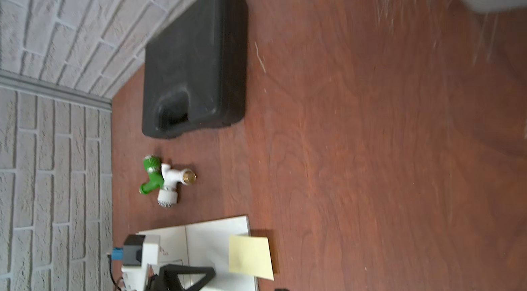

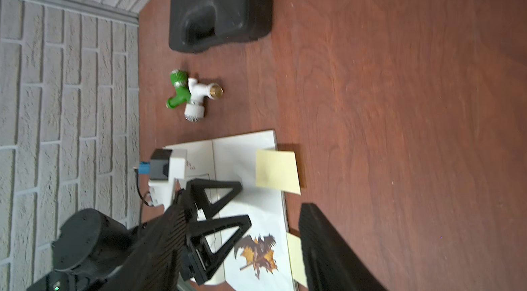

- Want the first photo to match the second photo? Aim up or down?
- down
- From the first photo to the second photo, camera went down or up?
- down
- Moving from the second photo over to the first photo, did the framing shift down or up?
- up
